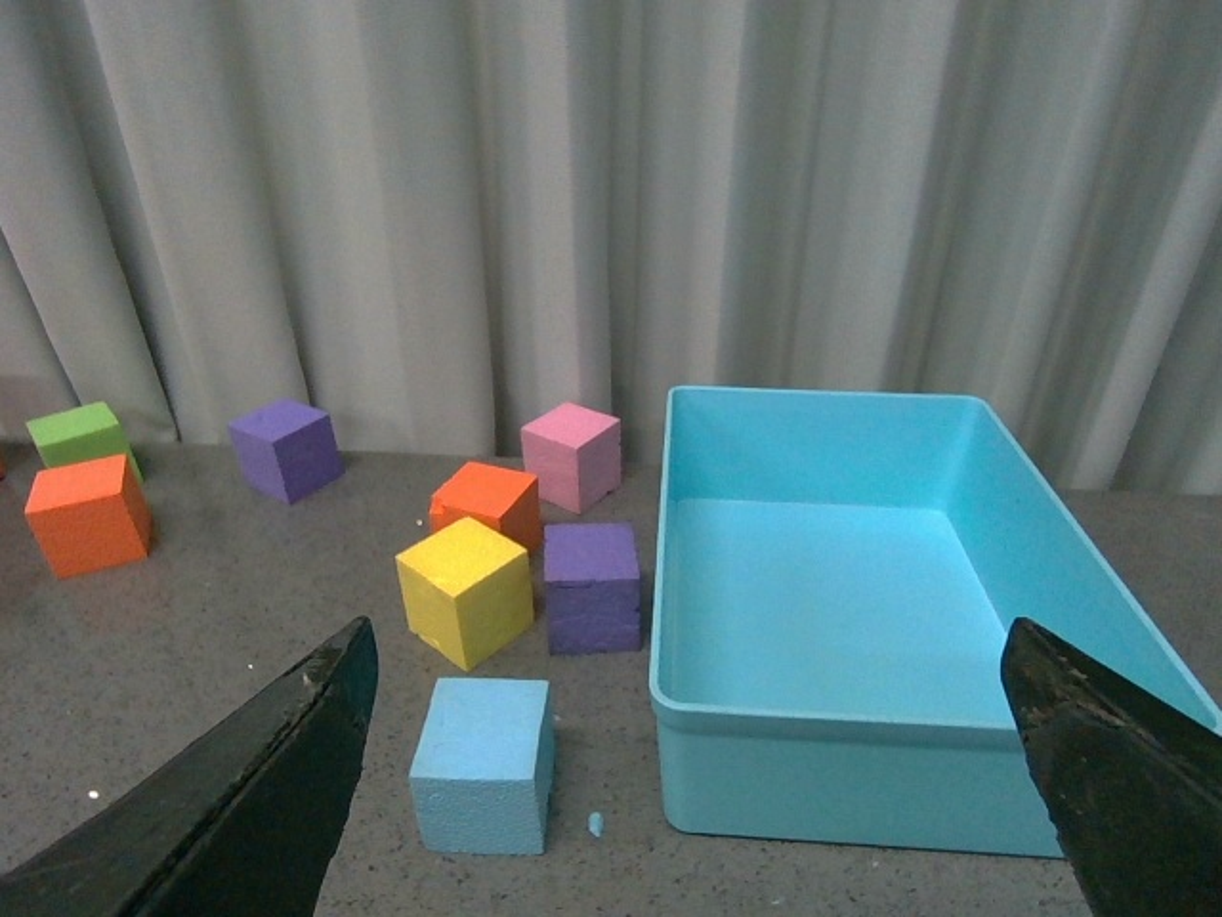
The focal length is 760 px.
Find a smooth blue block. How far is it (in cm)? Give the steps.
Location: (484, 763)
Opposite edges: (483, 679), (483, 854)
Span in pixels = 854 - 679 = 175 px
Physical span ≈ 8.4 cm
Depth = focal length * physical span / span in pixels = 760 * 8.4 / 175 = 36.5 cm
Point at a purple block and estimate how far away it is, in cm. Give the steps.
Location: (596, 585)
Opposite edges: (591, 524), (591, 652)
Span in pixels = 652 - 524 = 128 px
Physical span ≈ 8.2 cm
Depth = focal length * physical span / span in pixels = 760 * 8.2 / 128 = 48.7 cm
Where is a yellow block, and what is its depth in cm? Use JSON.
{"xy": [464, 587], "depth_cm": 44.7}
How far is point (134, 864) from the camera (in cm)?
6.0
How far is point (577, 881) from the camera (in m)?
0.360
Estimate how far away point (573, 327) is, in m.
0.640
